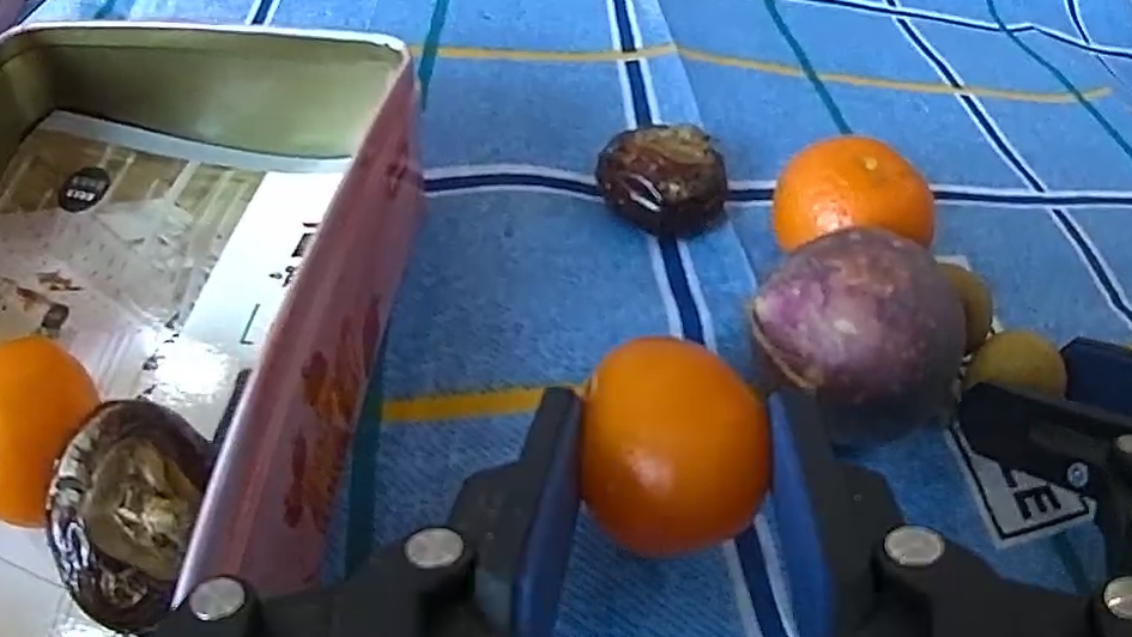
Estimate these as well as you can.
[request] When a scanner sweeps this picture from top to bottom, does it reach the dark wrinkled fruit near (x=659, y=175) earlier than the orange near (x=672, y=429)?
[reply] yes
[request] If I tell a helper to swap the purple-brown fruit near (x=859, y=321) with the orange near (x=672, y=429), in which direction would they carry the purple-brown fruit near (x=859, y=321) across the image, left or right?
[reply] left
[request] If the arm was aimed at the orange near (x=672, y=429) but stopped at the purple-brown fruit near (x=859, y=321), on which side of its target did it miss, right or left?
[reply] right
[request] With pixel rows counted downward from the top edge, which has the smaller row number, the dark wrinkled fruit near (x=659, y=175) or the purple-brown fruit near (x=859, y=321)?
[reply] the dark wrinkled fruit
